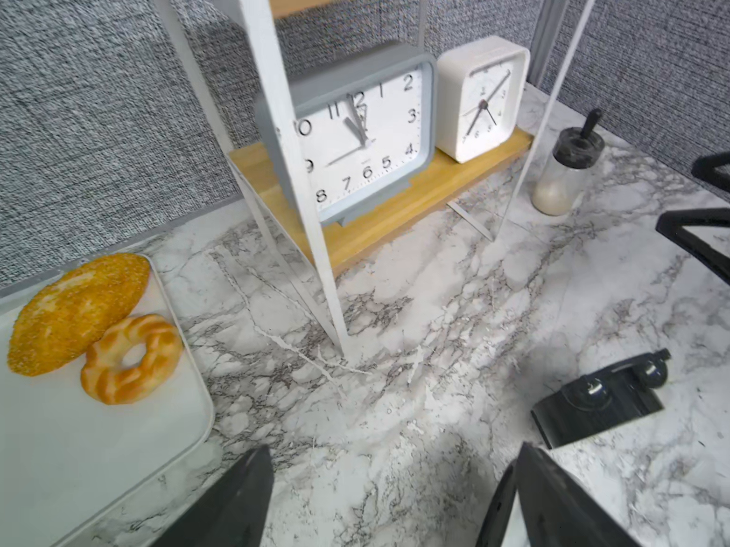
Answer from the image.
Before approaching the small white square clock at (x=482, y=71), the arm must first move 3.2 in to the right and 4.8 in up.
The forward distance from the fingertips along the approach axis to the small white square clock at (x=482, y=71) is 10.2 in.
